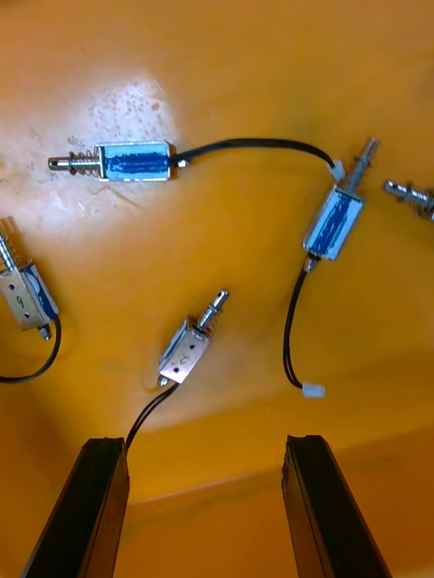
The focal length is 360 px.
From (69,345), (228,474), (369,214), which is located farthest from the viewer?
(228,474)

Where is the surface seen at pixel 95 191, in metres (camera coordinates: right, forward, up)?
(-0.052, 0.164, 0.041)

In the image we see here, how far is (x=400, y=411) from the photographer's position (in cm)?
20.3

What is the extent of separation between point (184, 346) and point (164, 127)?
0.10m

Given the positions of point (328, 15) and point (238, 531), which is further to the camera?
point (238, 531)

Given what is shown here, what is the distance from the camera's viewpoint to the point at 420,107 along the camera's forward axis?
0.497ft

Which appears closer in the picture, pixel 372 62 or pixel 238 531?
pixel 372 62

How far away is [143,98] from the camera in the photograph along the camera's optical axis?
15.1 centimetres

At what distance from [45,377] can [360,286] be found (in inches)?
6.91

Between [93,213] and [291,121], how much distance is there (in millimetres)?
99

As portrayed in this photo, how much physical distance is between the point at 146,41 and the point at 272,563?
0.811 ft

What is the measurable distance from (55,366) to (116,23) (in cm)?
16.7

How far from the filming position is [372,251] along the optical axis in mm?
172

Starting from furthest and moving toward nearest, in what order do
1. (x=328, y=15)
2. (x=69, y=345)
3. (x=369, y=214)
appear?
(x=69, y=345), (x=369, y=214), (x=328, y=15)

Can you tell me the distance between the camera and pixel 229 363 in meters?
0.19

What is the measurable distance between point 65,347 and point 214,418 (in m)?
0.09

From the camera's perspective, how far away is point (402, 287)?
17.8 cm

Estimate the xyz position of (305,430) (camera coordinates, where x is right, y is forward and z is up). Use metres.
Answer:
(0.057, 0.208, -0.088)

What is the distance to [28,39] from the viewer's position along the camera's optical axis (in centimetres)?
14.4

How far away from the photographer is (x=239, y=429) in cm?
20.8

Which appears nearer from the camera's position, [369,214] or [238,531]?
[369,214]

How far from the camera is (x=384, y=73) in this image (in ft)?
0.48

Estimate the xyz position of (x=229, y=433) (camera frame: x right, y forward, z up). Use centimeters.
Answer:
(1.2, 20.9, -9.1)
